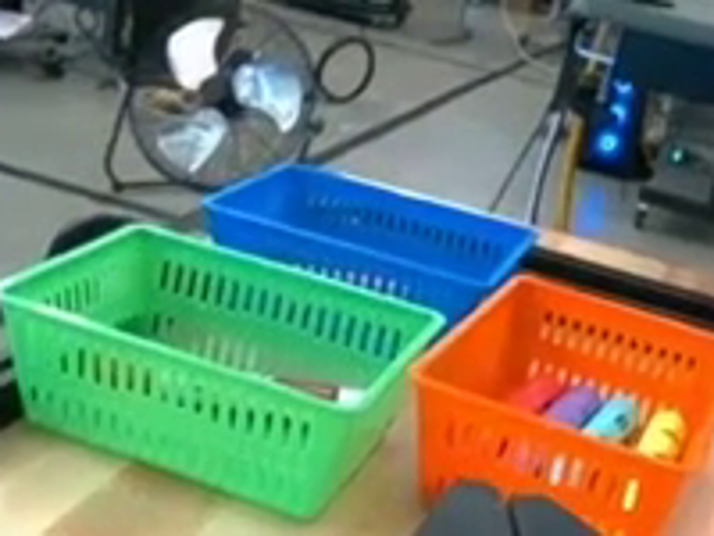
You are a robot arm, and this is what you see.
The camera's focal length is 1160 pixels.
- range the spot at pixel (5, 19) to the spot at pixel (155, 126) (metres): 1.09
- measured distance the spot at pixel (415, 326) to the spot at pixel (5, 205) (metres): 2.68
- Euclidean the spot at pixel (694, 205)–the spot at pixel (1, 259) (metres): 2.02
- the spot at pixel (155, 126) range from camera (metres): 3.37
